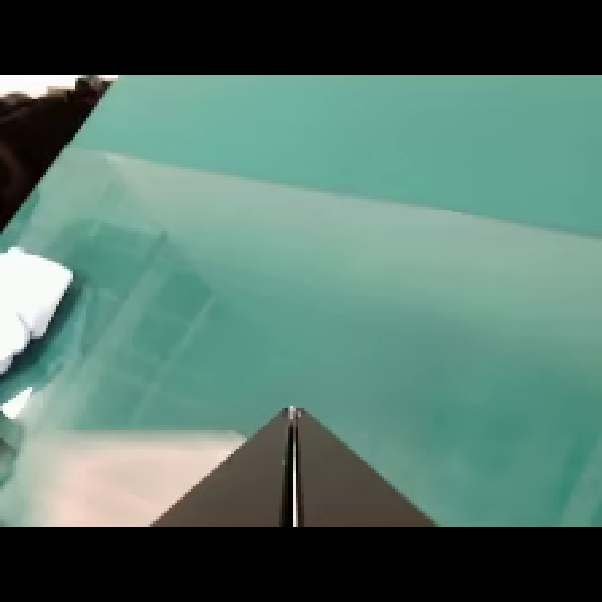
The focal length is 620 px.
What's the camera's distance to the spot at (275, 434), in cm?
Looks like 14.8 centimetres.

which one is more distant the spot at (280, 442) or the spot at (318, 479)
The spot at (280, 442) is the more distant one.

From the camera, how far is the spot at (283, 482), in cm?
It's roughly 13.7 centimetres from the lens.

please estimate depth for the spot at (353, 477)
[cm]
Its depth is about 12.1 centimetres.

Is the spot at (227, 474) more than 25 centimetres from where the picture was taken?
no

From where this photo was taken, how far away is the spot at (369, 479), in cm?
Around 12.1 centimetres.

